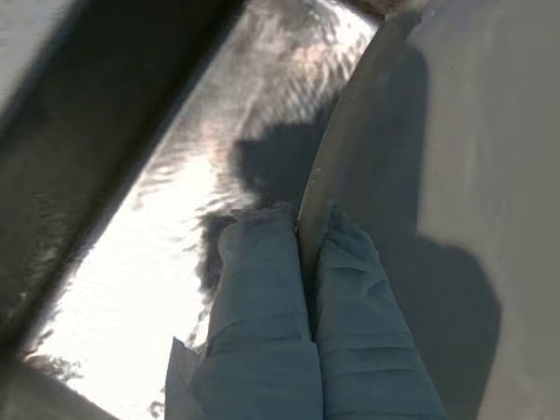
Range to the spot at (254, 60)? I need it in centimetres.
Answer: Approximately 47.9 cm.
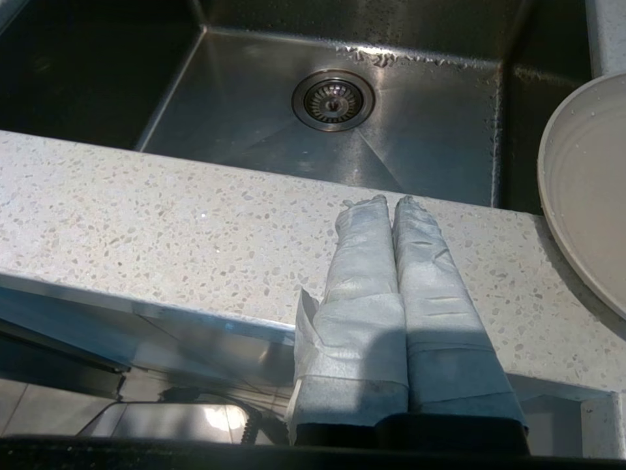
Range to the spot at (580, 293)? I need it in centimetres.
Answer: Approximately 21.9 cm.
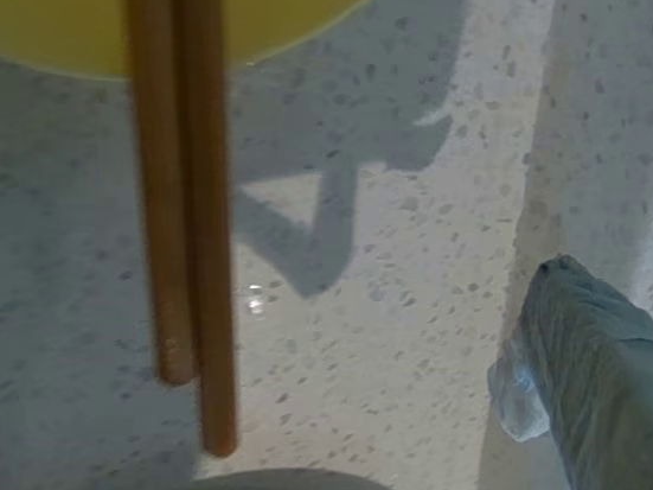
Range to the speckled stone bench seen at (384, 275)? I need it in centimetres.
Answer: Approximately 21.8 cm.
